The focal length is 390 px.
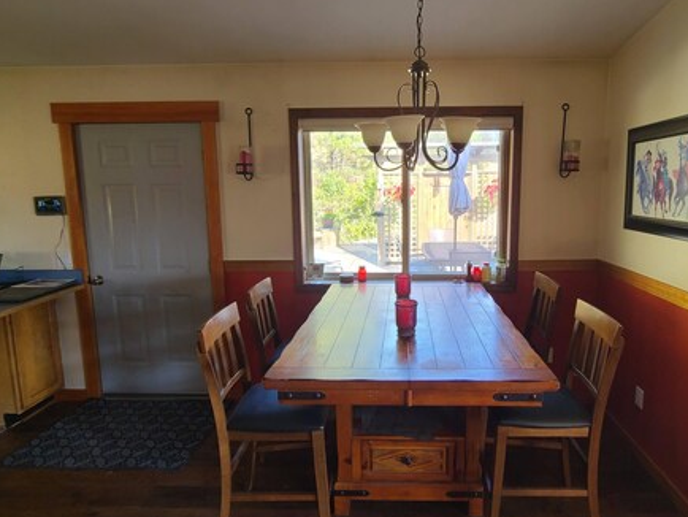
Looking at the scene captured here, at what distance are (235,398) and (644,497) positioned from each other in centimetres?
246

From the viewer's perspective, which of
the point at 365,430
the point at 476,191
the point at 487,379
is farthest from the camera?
the point at 476,191

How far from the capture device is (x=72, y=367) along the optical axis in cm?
315

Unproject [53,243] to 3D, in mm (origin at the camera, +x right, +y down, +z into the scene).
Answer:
(-1986, -122, 3025)

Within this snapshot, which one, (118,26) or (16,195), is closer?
(118,26)

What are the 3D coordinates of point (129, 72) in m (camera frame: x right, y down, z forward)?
(-1.38, -1.24, 2.72)

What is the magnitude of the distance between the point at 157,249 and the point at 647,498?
320 cm

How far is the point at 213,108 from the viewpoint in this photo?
2.65 m

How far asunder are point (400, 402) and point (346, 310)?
2.71 feet

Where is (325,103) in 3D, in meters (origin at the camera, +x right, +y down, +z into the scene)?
(-0.10, -1.03, 2.58)

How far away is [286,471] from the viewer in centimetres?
219

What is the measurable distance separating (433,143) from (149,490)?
2.58 m

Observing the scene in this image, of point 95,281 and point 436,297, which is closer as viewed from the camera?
point 436,297

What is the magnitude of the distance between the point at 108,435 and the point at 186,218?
4.62ft

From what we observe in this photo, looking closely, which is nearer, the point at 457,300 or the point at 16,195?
the point at 457,300

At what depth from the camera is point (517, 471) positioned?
204 centimetres

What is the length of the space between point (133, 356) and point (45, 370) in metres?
0.53

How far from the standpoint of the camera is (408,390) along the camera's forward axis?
140 cm

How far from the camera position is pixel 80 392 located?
3.15 metres

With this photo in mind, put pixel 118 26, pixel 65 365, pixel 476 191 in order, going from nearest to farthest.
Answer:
pixel 118 26, pixel 476 191, pixel 65 365

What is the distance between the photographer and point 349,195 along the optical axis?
2.79 metres

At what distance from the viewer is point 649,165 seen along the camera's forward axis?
6.02 feet

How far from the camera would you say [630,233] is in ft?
6.79
